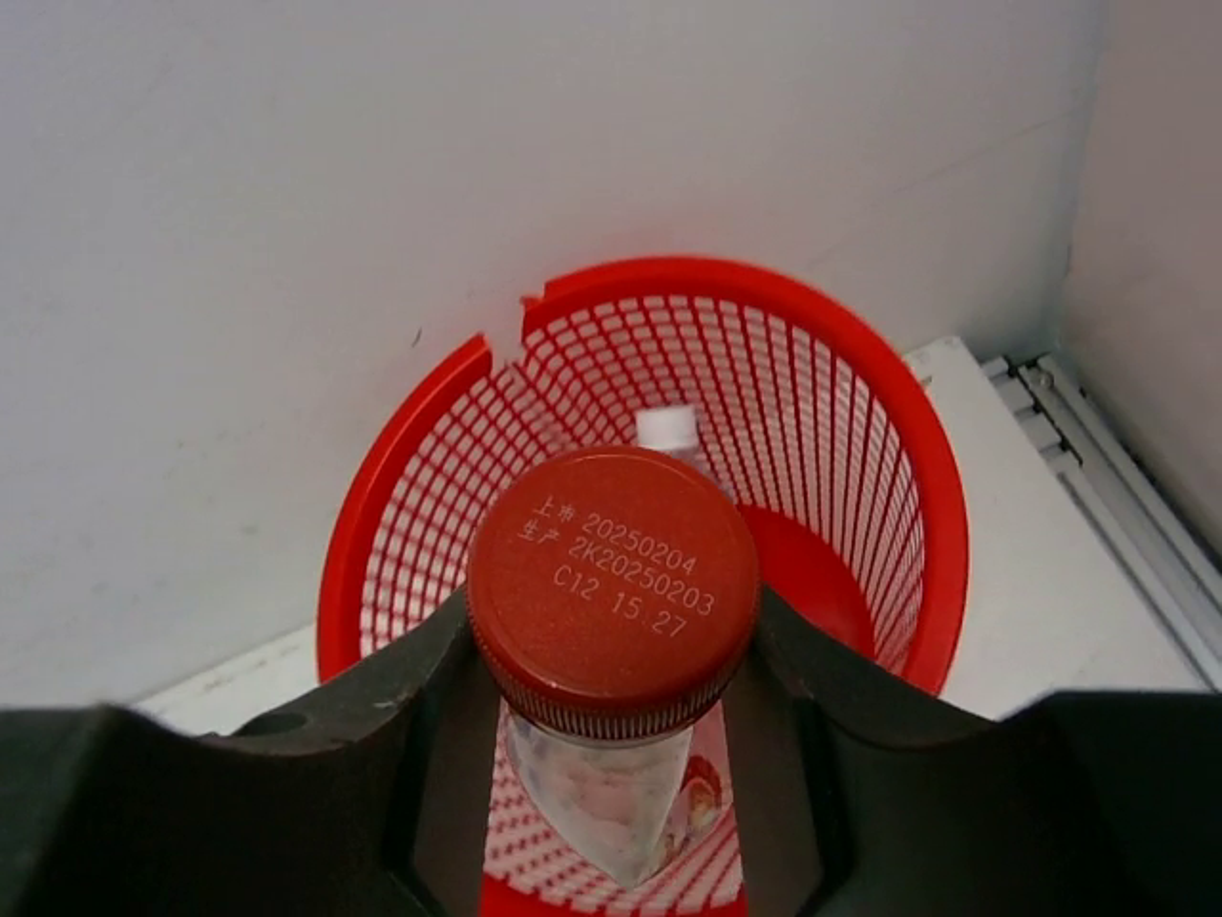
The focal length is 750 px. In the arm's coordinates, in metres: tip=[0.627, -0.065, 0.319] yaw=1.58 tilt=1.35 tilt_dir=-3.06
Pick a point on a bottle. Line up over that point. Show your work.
Bottle: pixel (613, 572)
Going straight down, the gripper lands at: (610, 581)
Offset right in the image ≈ 0.015 m
Offset up in the image ≈ -0.014 m
Image right, in the arm's axes = (cos(yaw), sin(yaw)) = (cos(1.58), sin(1.58)) = (-0.009, 1.000)
Image up, in the arm's axes = (-sin(yaw), cos(yaw)) = (-1.000, -0.009)
Move = offset right × image right + offset up × image up = 0.015 × (-0.009, 1.000) + (-0.014) × (-1.000, -0.009) = (0.014, 0.015) m
Goal = tip + move = (0.627, -0.065) + (0.014, 0.015) = (0.641, -0.050) m
Distance to move = √(0.014² + 0.015²) = 0.021 m
Lined up to begin with (within 0.02 m)? 0.021 ≥ 0.02, so no
